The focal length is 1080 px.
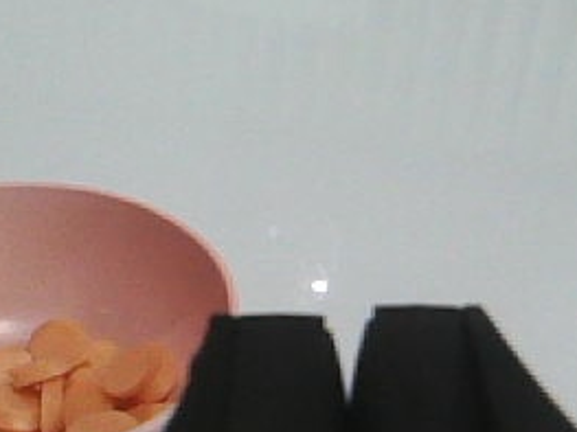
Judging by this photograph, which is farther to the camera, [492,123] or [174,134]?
[492,123]

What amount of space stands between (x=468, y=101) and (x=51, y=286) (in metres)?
0.31

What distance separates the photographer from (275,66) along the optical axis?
24.76 inches

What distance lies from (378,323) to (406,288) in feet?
1.13

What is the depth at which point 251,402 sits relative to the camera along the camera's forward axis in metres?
0.10

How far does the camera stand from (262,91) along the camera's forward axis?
0.60 metres

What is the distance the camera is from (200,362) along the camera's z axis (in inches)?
4.21

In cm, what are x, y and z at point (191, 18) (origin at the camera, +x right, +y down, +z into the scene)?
(-6.1, -12.5, 67.6)

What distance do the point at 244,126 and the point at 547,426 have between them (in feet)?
1.56

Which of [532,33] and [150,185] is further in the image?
[532,33]

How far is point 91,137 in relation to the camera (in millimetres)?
535

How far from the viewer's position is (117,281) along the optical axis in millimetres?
384

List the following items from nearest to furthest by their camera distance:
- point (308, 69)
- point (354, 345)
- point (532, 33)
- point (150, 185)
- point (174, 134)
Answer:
point (354, 345)
point (150, 185)
point (174, 134)
point (308, 69)
point (532, 33)

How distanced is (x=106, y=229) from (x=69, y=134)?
167 mm

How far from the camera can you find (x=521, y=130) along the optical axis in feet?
1.95

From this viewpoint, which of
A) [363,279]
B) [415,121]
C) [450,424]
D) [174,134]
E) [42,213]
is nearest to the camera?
[450,424]

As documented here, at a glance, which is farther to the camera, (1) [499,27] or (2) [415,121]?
(1) [499,27]

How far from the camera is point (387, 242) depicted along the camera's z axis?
19.06 inches

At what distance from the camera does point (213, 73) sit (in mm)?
611

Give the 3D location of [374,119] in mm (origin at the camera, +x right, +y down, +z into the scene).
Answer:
(47, -52, 586)

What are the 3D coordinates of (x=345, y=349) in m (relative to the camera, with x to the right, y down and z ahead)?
(0.022, 0.050, 0.415)

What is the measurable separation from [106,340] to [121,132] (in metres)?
0.18

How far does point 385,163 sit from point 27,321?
22.0 centimetres
